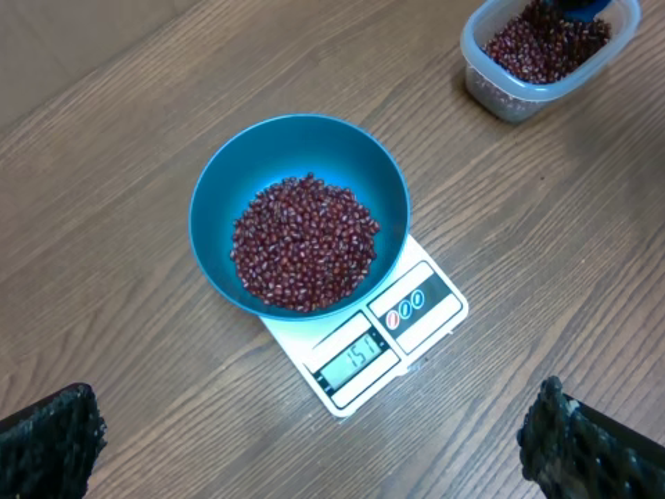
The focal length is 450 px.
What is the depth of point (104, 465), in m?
0.38
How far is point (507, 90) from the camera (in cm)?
40.1
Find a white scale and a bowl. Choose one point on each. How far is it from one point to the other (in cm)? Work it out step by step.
White scale: pixel (353, 348), depth ~ 38.7 cm
Bowl: pixel (295, 144), depth ~ 39.0 cm
Difference in the image plane ~ 18.3 cm
Depth difference = 39.0 - 38.7 = 0.3 cm
Straight-line distance = sqrt(difference in the image plane**2 + depth difference**2) = sqrt(18.3**2 + 0.3**2) = 18.3 cm
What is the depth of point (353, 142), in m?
0.37
